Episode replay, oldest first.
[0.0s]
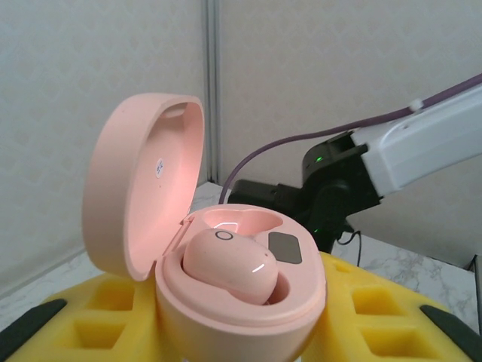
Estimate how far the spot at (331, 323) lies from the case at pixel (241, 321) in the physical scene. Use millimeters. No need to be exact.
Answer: 18 mm.
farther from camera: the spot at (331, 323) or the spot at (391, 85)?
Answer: The spot at (391, 85).
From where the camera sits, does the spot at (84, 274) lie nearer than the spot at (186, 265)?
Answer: Nope.
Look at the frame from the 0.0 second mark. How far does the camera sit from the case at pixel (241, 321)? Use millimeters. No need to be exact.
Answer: 51 mm.
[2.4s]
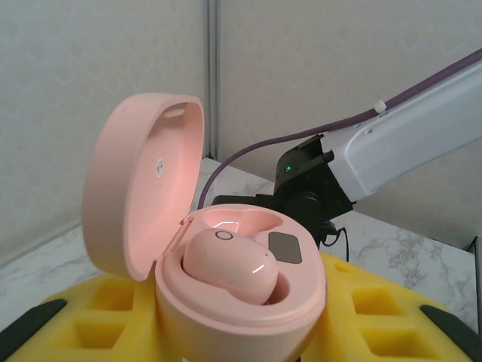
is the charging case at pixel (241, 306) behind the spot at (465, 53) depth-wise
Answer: Nope.
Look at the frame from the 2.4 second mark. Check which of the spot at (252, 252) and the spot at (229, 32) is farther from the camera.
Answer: The spot at (229, 32).
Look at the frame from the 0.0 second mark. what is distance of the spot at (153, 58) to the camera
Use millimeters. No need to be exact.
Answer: 678 mm.
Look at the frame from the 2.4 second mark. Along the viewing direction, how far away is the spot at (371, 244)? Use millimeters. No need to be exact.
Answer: 606 mm.
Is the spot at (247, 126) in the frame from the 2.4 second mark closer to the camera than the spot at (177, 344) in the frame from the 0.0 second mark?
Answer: Nope.
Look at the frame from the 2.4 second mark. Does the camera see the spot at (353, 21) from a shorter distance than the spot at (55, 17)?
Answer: Nope.
